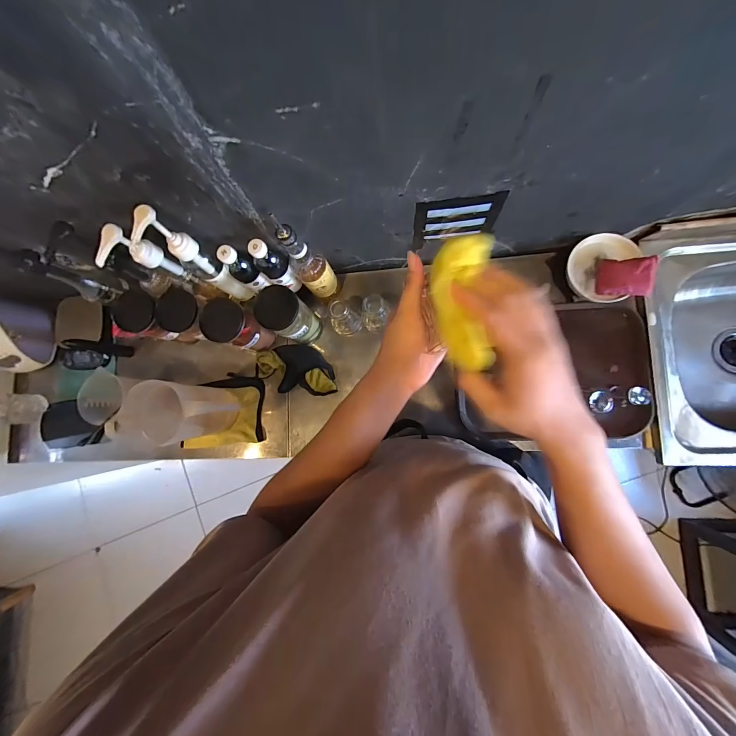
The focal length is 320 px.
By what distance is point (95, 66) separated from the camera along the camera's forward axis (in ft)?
1.00

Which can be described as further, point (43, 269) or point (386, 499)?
point (43, 269)

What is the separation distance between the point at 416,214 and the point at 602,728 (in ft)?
2.04

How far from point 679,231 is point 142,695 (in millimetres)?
992

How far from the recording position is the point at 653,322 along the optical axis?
2.201 feet

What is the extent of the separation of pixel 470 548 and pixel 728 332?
959mm

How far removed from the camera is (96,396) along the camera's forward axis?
2.393ft

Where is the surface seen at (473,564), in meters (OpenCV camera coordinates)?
(0.079, 0.147, 0.237)

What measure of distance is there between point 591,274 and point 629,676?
69.7cm

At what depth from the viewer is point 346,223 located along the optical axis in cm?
59.5

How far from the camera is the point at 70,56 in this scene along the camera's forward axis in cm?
30.0

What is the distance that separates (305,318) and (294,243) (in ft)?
0.55

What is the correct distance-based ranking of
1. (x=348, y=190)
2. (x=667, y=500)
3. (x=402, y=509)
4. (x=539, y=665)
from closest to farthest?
(x=539, y=665) → (x=402, y=509) → (x=348, y=190) → (x=667, y=500)

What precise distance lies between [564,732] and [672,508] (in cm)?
158.8

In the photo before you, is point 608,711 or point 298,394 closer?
point 608,711

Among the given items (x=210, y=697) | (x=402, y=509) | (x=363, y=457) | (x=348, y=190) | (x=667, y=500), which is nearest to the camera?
(x=210, y=697)

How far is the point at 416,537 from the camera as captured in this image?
25.3 cm

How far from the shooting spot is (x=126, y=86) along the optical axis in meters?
0.32

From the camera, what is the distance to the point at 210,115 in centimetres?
35.7

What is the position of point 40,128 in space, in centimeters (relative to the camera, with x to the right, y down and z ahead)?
(-38.4, -28.1, 37.0)

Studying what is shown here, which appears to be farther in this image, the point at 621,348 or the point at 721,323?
the point at 721,323

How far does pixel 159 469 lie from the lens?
5.276 ft

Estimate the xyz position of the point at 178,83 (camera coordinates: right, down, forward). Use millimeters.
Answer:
(-195, -292, 324)
